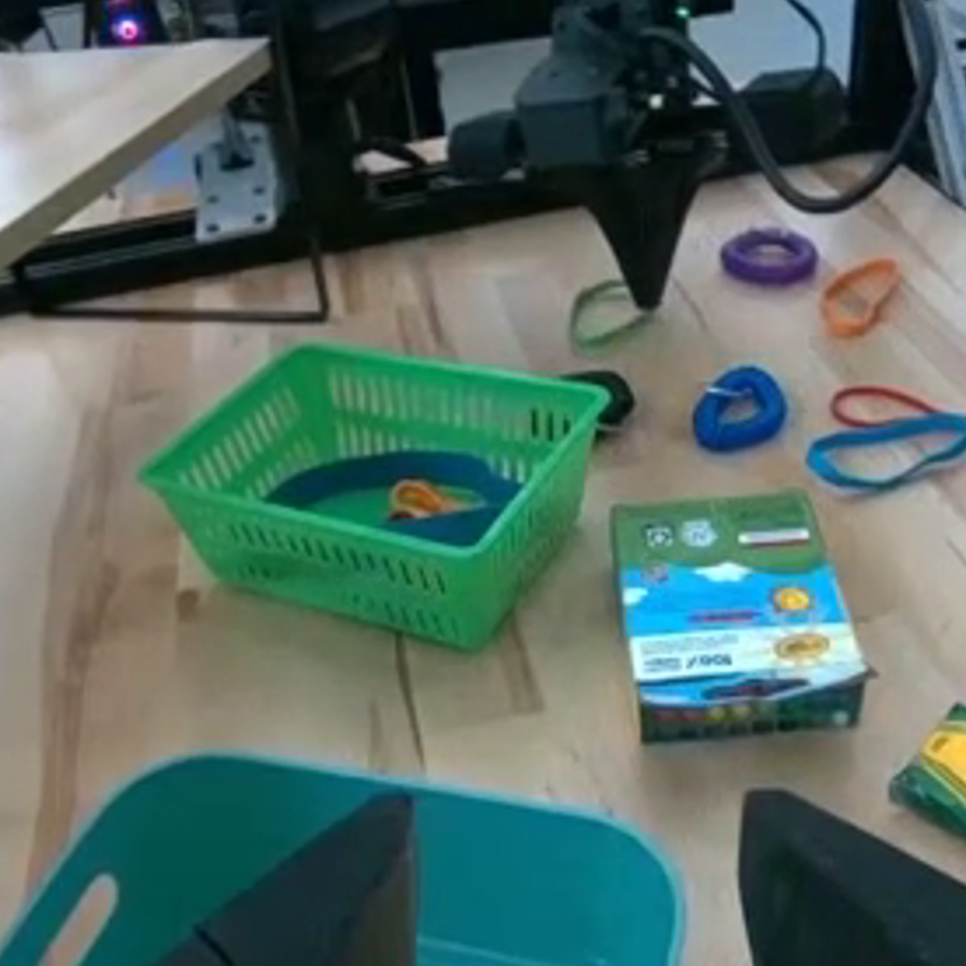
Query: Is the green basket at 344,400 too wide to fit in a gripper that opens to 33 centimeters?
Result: Nope.
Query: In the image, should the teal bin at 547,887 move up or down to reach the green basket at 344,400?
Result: Up.
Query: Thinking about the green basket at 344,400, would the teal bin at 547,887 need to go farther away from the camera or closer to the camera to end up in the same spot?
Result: Farther.
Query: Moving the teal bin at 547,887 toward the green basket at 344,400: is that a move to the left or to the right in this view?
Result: Left.
